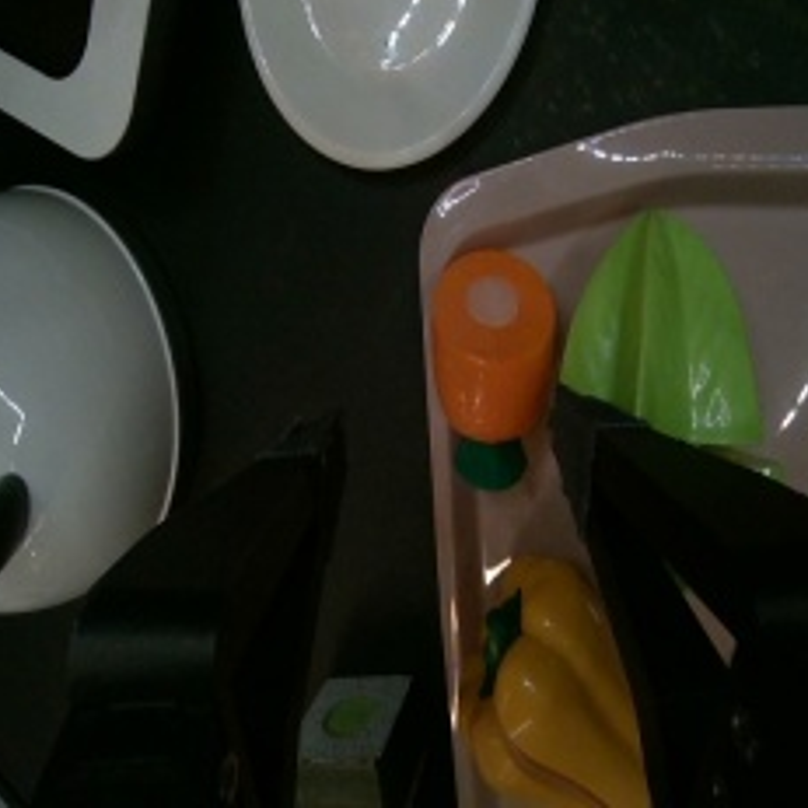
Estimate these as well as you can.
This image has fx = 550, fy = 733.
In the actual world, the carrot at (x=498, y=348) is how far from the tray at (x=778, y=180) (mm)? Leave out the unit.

81

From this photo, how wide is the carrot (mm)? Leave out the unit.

33

